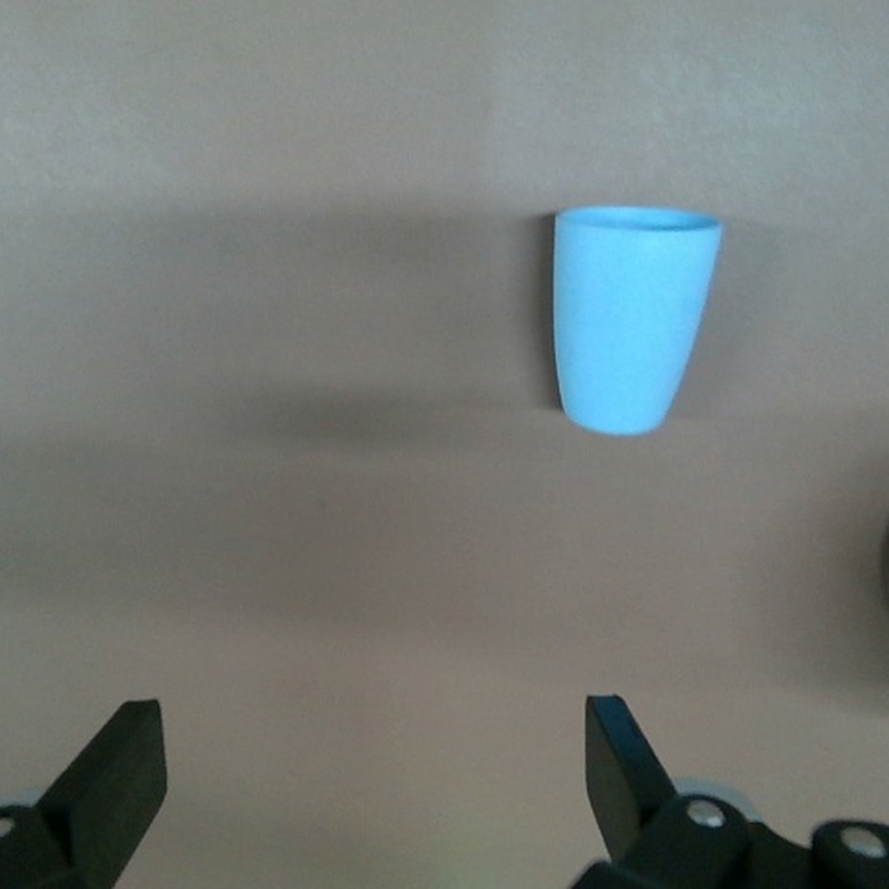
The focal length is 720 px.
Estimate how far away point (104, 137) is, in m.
0.41
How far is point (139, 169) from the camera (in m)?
0.41
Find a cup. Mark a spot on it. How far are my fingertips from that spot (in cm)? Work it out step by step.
Where the fingertips would meet: pixel (375, 708), depth ≈ 16.4 cm
Cup: pixel (634, 267), depth ≈ 31.7 cm
Ahead = object depth − fingertip depth = 31.7 − 16.4 = 15.3 cm
Right of the fingertips ≈ 10.4 cm
Down from the fingertips ≈ -13.9 cm
Distance = √(ahead² + right² + down²) = √(15.3² + 10.4² + (-13.9)²) = 23.1 cm
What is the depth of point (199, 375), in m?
0.45
